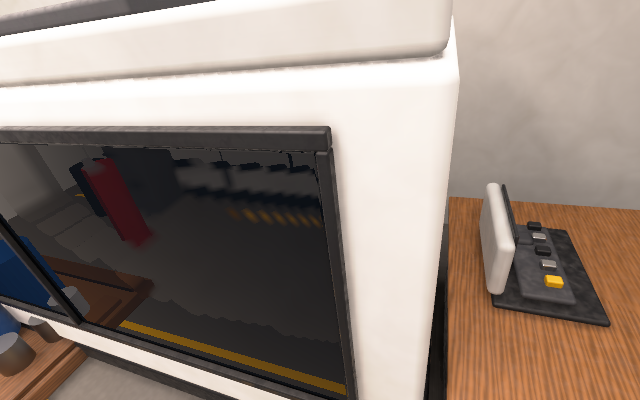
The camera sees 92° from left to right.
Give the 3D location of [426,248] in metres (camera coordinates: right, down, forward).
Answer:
(0.327, 0.149, 0.949)

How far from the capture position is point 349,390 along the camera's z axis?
4.896ft

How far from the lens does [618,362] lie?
1.445 m

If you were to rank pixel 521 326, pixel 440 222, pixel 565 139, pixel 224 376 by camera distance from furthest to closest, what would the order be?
pixel 565 139 > pixel 224 376 > pixel 521 326 > pixel 440 222

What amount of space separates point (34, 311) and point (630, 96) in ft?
17.615

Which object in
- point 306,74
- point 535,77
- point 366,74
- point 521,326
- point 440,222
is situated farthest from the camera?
point 535,77

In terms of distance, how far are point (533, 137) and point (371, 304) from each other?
9.632 feet

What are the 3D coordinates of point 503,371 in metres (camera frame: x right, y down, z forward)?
(0.872, 0.815, 1.471)

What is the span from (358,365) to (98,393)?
2.523 m

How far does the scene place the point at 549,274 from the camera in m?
1.806

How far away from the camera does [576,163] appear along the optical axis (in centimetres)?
310.8

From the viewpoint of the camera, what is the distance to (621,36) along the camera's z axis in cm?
250.9

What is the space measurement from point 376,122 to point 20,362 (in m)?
3.594

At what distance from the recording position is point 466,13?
108.61 inches

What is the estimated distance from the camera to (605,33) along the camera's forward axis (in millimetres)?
2530

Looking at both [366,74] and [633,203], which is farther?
[633,203]

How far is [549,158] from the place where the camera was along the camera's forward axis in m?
3.165

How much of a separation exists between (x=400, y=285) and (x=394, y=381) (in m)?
0.628

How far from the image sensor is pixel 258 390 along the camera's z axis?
198.2 cm

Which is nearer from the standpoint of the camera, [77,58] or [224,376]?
[77,58]

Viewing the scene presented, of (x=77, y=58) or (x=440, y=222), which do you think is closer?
(x=440, y=222)

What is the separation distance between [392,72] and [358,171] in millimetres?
274

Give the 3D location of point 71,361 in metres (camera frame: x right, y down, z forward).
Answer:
(-2.228, 1.448, 2.775)
